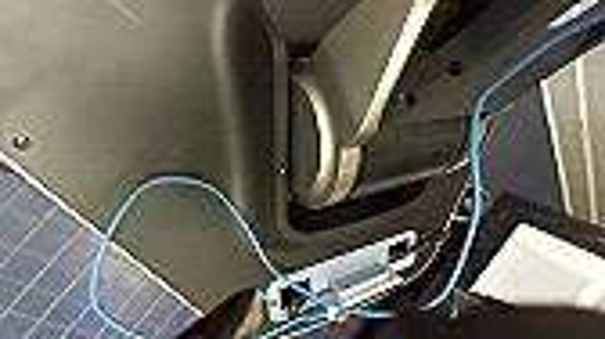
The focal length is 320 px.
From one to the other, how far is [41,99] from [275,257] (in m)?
0.233

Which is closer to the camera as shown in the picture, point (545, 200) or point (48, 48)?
point (48, 48)

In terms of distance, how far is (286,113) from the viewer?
0.260m

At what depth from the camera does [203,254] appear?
0.294m

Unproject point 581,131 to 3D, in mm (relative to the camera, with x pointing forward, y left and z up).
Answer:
(1232, -1087, 179)

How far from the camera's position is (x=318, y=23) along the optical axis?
33.0 cm

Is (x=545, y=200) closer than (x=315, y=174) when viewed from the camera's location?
No

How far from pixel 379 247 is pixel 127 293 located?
0.495 metres

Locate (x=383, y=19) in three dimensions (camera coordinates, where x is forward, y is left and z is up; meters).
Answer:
(0.186, -0.049, 0.092)

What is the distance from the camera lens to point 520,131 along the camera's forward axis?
3.959 ft

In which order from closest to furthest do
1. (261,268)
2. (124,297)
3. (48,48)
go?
(48,48)
(261,268)
(124,297)

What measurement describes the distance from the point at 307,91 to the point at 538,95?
130.7 cm

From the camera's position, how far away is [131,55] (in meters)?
0.233

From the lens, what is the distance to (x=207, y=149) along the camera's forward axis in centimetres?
27.5

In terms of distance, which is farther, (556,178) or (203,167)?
(556,178)

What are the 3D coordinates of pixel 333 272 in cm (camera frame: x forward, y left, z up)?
(38.0, -4.1, -11.0)

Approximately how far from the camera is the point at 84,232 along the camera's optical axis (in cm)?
54.3

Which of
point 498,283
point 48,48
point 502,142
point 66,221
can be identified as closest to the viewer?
point 48,48

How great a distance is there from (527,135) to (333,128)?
133.3 centimetres

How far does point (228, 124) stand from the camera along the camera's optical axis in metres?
0.277

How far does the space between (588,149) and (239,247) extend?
1569 millimetres

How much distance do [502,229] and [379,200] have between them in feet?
2.338

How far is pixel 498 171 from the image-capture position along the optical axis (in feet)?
4.022
